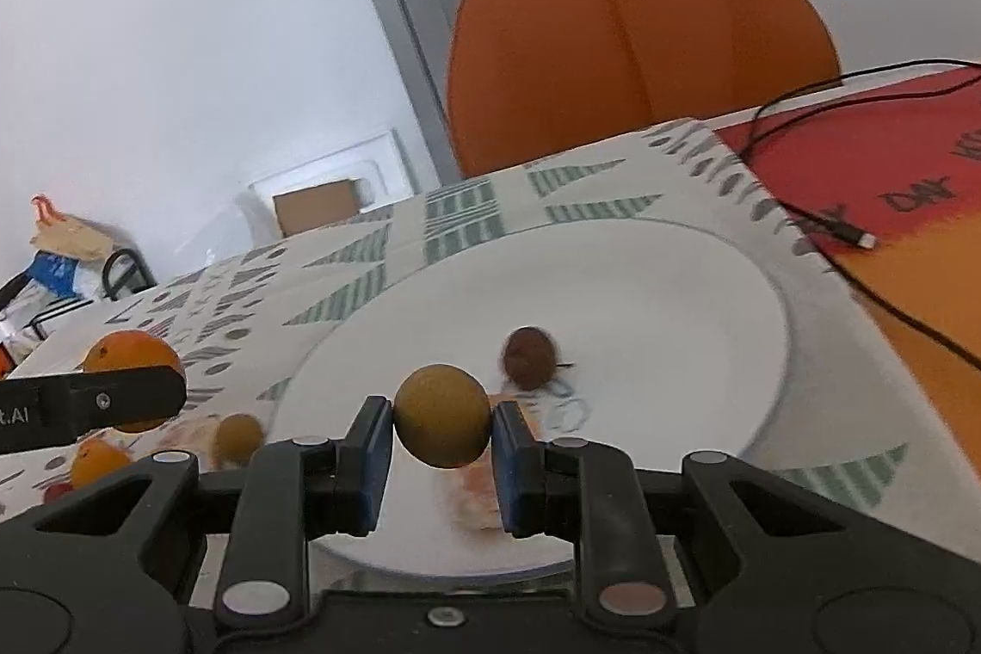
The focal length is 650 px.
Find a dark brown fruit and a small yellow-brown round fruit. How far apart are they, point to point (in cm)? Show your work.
Dark brown fruit: pixel (530, 353), depth ≈ 26.7 cm
Small yellow-brown round fruit: pixel (439, 404), depth ≈ 12.9 cm
Difference in the image plane ≈ 3.8 cm
Depth difference = 26.7 - 12.9 = 13.8 cm
Total distance = √(difference in the image plane² + depth difference²) = √(3.8² + 13.8²) = 14.3 cm
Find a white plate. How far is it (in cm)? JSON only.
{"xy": [669, 326], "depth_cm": 26.1}
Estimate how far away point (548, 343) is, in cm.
26.8
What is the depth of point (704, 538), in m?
0.073
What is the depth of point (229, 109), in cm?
175.1
